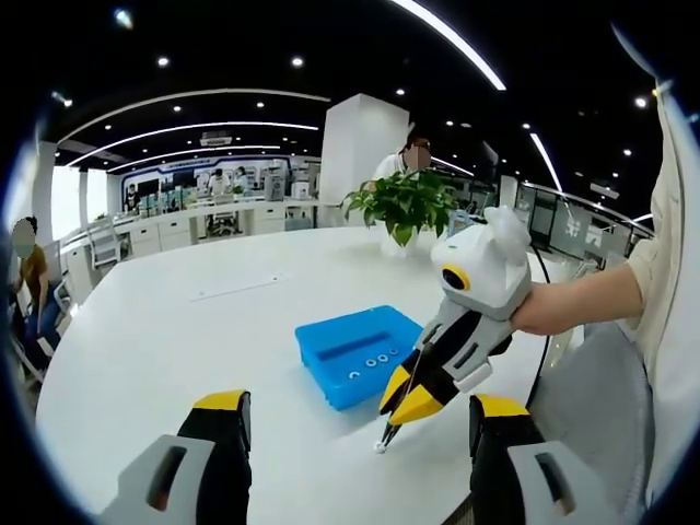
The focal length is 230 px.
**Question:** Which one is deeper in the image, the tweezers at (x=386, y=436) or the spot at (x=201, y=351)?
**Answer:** The spot at (x=201, y=351)

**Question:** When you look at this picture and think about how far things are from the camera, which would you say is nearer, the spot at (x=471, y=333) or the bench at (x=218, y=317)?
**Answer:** The spot at (x=471, y=333)

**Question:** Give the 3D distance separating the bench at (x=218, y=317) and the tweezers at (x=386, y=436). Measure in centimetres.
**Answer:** 37.0 centimetres

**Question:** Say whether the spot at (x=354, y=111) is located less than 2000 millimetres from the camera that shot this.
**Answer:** No

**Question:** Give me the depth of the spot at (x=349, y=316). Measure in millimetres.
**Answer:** 343 millimetres

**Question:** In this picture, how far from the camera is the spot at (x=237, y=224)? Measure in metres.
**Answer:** 4.083 metres

